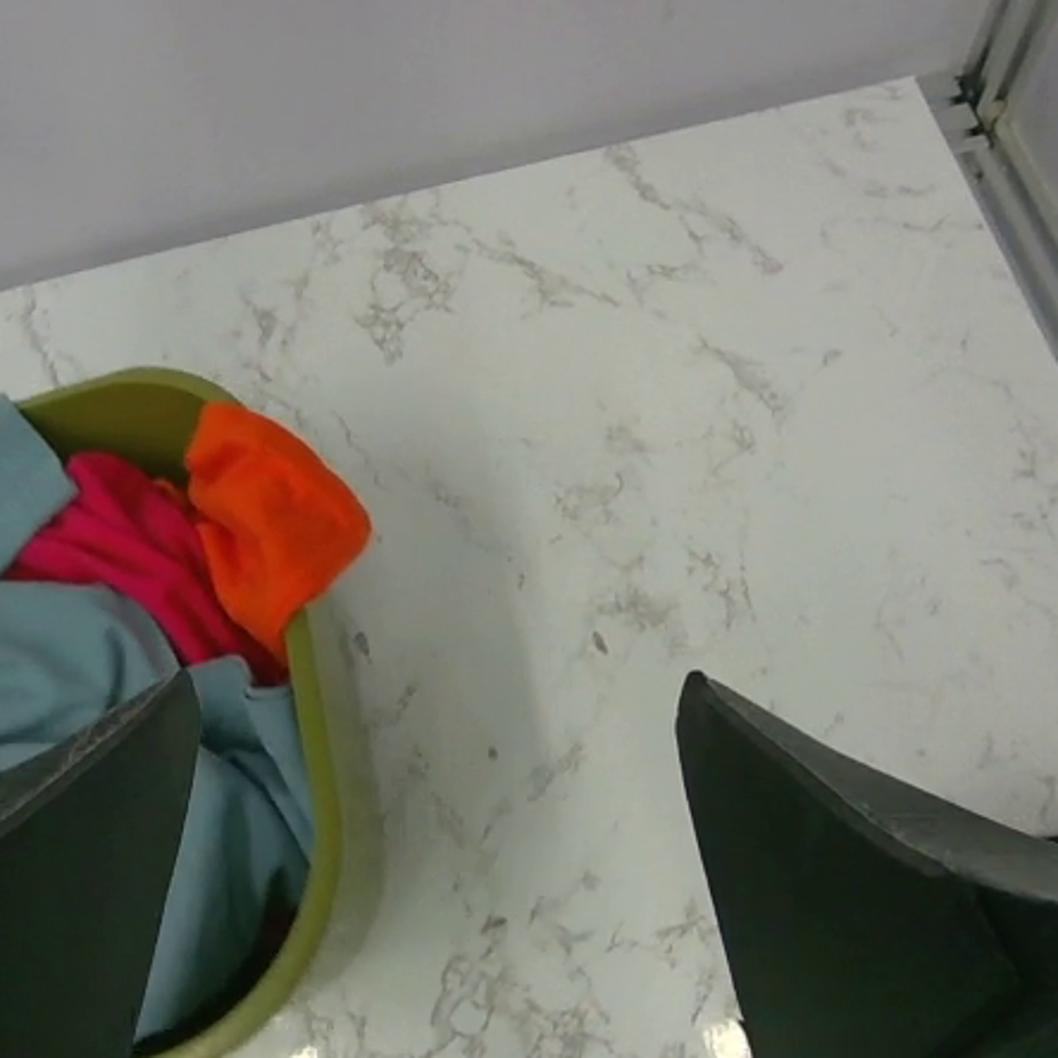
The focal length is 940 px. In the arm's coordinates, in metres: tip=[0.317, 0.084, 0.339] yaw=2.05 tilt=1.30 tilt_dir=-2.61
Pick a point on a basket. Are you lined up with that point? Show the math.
Basket: pixel (320, 789)
Going straight down, the gripper lands at: (574, 899)
Error right in the picture ≈ -0.073 m
Error up in the picture ≈ 0.023 m
Picture right, in the arm's axes = (cos(yaw), sin(yaw)) = (cos(2.05), sin(2.05)) = (-0.461, 0.887)
Picture up, in the arm's axes = (-sin(yaw), cos(yaw)) = (-0.887, -0.461)
Move = error right × picture right + error up × picture up = -0.073 × (-0.461, 0.887) + 0.023 × (-0.887, -0.461) = (0.013, -0.075) m
Target = tip + move = (0.317, 0.084) + (0.013, -0.075) = (0.330, 0.009) m
Length of the move = √(0.013² + (-0.075)²) = 0.076 m
Lined up (within 0.02 m)? 0.076 ≥ 0.02, so no
